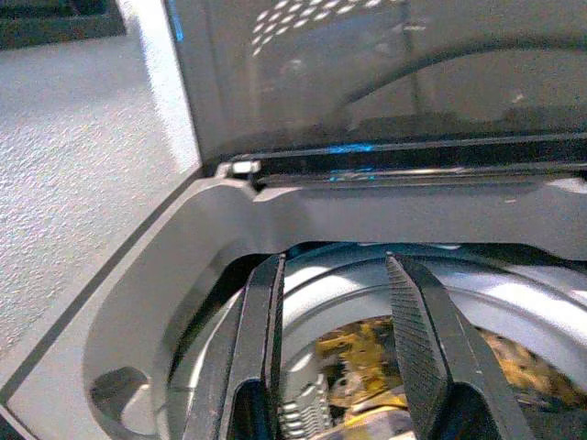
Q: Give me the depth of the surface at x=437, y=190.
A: 32.6 cm
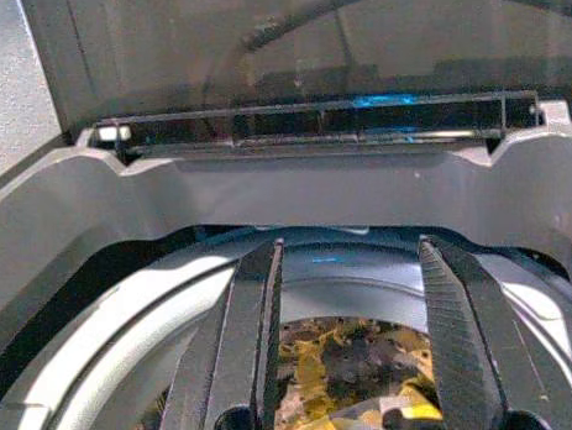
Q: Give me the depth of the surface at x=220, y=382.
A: 7.3 cm
